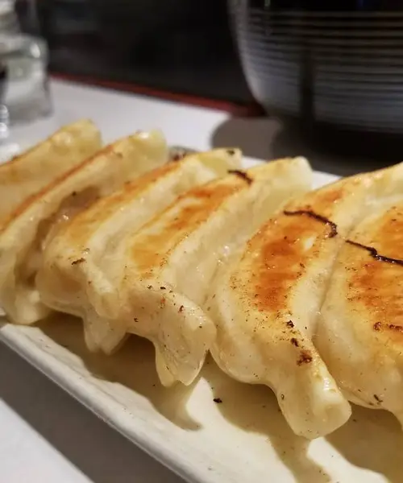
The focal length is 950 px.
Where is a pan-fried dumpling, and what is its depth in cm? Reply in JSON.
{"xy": [288, 303], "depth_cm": 25.1}
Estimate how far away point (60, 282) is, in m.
0.29
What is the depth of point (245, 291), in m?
0.26
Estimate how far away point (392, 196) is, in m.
0.30
